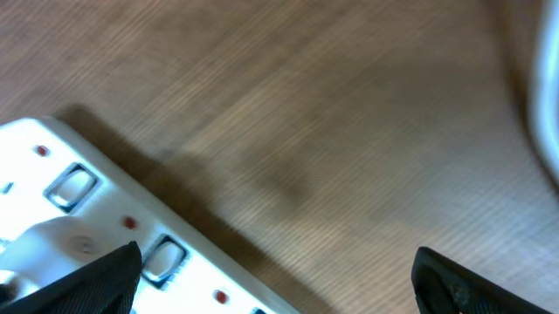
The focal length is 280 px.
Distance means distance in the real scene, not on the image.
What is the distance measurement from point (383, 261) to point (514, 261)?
0.062 m

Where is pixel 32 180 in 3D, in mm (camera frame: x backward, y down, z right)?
(-128, 11, -111)

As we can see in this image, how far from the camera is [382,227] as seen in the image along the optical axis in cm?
14.0

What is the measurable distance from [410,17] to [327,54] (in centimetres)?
4.3

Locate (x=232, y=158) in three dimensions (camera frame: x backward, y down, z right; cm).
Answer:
(-14.5, 0.1, -2.2)

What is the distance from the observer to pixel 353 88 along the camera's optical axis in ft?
0.457

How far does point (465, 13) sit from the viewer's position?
0.134 m

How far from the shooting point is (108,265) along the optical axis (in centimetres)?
7.7

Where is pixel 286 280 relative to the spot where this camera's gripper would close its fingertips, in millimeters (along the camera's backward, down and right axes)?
(-50, 29, 5)

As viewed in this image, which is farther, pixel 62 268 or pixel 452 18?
pixel 452 18

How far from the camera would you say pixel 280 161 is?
0.143 meters

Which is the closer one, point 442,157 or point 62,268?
point 62,268

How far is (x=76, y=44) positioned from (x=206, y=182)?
102 millimetres

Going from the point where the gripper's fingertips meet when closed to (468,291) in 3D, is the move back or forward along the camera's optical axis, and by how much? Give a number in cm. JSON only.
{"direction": "back", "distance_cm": 2.7}

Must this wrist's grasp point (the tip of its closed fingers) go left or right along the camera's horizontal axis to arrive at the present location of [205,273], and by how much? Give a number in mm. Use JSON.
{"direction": "left", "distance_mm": 32}

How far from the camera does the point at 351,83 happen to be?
13.9 centimetres

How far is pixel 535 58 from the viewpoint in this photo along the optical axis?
132 millimetres

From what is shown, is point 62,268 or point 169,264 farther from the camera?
point 169,264

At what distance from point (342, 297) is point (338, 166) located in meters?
0.067

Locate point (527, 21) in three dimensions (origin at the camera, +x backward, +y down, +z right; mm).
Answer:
(-132, -63, 118)

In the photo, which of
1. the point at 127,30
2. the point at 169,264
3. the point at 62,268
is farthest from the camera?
the point at 127,30

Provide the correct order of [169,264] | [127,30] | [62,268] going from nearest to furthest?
[62,268]
[169,264]
[127,30]

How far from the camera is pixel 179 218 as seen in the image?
0.143 metres

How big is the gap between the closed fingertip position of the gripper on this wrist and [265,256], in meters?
0.053

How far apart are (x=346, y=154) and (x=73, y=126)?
0.475 feet

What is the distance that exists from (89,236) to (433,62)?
17.0cm

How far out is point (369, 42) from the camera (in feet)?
0.452
